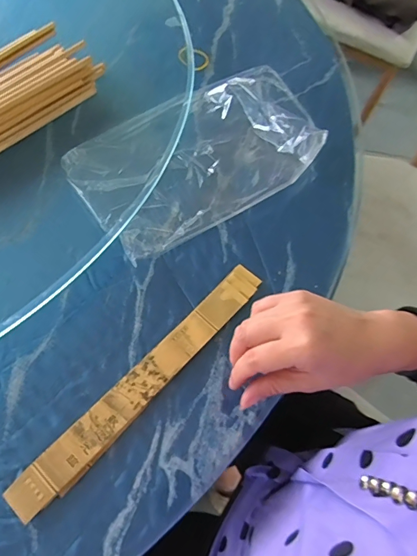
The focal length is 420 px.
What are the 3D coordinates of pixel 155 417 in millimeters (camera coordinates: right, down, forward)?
(-47, 124, 373)

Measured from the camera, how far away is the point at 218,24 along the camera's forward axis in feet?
2.12

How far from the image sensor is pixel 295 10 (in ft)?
2.26

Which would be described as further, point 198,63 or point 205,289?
point 198,63

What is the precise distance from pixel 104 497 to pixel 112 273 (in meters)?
0.21

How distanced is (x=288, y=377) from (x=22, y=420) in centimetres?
23.0

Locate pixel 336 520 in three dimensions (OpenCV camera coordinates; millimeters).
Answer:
(88, 166, 288)

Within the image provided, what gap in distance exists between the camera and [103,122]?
52.1 centimetres

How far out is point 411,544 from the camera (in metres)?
0.23

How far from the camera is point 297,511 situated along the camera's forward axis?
13.87 inches

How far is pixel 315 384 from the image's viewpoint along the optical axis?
326 millimetres

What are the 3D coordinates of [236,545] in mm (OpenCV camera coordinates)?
(29, 279, 437)

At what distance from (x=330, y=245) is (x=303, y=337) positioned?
0.21 metres

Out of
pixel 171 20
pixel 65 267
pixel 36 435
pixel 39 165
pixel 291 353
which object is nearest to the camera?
pixel 291 353

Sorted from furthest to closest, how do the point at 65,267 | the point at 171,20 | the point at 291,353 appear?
the point at 171,20 → the point at 65,267 → the point at 291,353

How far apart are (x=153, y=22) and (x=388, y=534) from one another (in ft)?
2.17

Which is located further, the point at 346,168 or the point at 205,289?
the point at 346,168

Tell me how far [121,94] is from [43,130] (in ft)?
0.36

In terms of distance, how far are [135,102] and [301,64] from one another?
263 millimetres

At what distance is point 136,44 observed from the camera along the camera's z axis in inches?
23.71

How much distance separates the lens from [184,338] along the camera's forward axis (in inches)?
15.74

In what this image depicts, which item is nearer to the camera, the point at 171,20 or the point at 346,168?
the point at 346,168

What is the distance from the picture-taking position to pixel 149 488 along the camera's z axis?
0.35 meters
